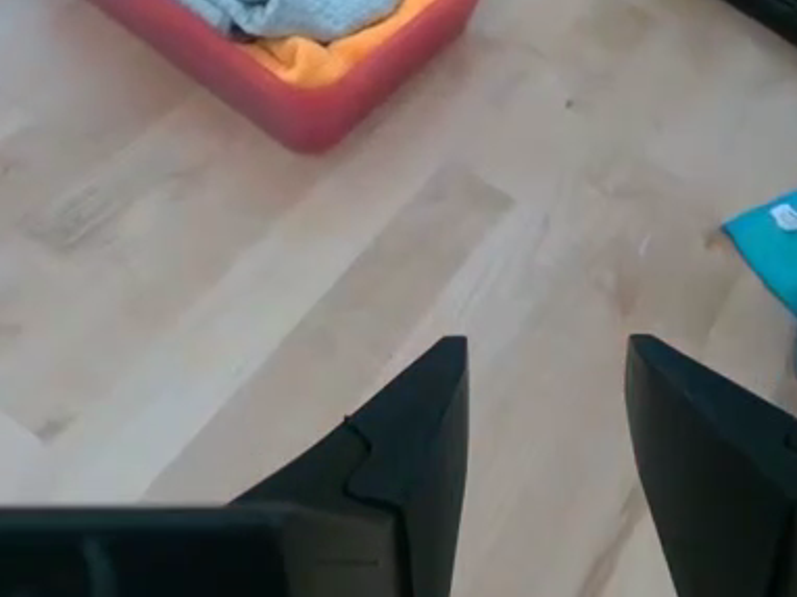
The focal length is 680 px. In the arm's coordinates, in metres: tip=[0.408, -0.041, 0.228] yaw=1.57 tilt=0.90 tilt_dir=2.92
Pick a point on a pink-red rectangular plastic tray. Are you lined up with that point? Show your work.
Pink-red rectangular plastic tray: pixel (305, 117)
Where the gripper would land if lowered straight down: (375, 542)
Error right in the image ≈ -0.059 m
Error up in the image ≈ 0.200 m
Image right, in the arm's axes = (cos(yaw), sin(yaw)) = (cos(1.57), sin(1.57)) = (0.001, 1.000)
Image up, in the arm's axes = (-sin(yaw), cos(yaw)) = (-1.000, 0.001)
Move = error right · image right + error up · image up = -0.059 · (0.001, 1.000) + 0.200 · (-1.000, 0.001) = (-0.200, -0.059) m
Target = tip + move = (0.408, -0.041) + (-0.200, -0.059) = (0.208, -0.100) m
Length of the move = √((-0.200)² + (-0.059)²) = 0.209 m
Lined up (within 0.02 m)? 0.209 ≥ 0.02, so no
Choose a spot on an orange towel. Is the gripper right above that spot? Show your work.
Orange towel: pixel (305, 61)
Where the gripper would land if lowered straight down: (375, 542)
Error right in the image ≈ -0.061 m
Error up in the image ≈ 0.208 m
Image right, in the arm's axes = (cos(yaw), sin(yaw)) = (cos(1.57), sin(1.57)) = (0.001, 1.000)
Image up, in the arm's axes = (-sin(yaw), cos(yaw)) = (-1.000, 0.001)
Move = error right · image right + error up · image up = -0.061 · (0.001, 1.000) + 0.208 · (-1.000, 0.001) = (-0.208, -0.061) m
Target = tip + move = (0.408, -0.041) + (-0.208, -0.061) = (0.200, -0.102) m
Length of the move = √((-0.208)² + (-0.061)²) = 0.217 m
Lined up (within 0.02 m)? 0.217 ≥ 0.02, so no
